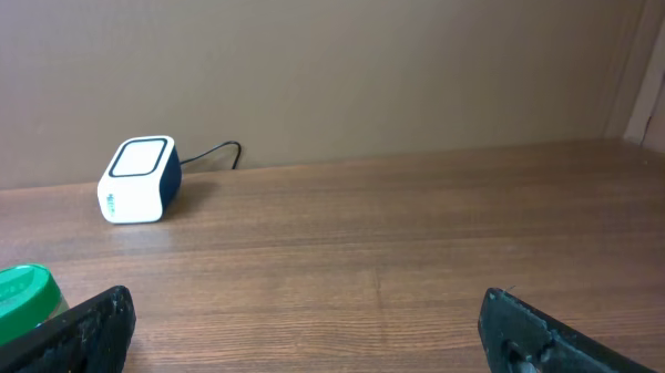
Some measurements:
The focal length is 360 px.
Left or right: which way must the jaws travel to line up with the jar? Tell me briefly. -> From what I can see, left.
How far does the camera sit from the jar? Roughly is fine. Tell me briefly. -> 255 millimeters.
